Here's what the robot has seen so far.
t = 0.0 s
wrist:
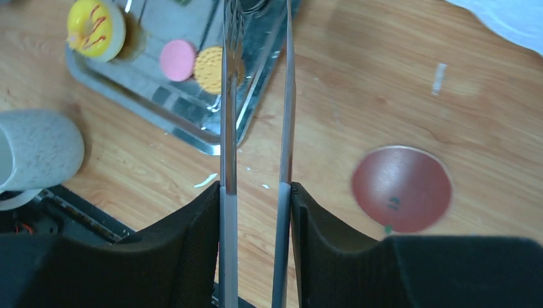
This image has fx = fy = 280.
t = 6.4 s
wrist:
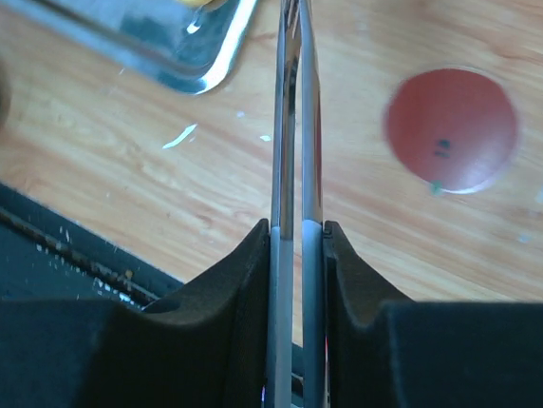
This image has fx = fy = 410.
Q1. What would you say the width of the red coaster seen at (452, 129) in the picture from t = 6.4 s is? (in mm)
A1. roughly 86 mm

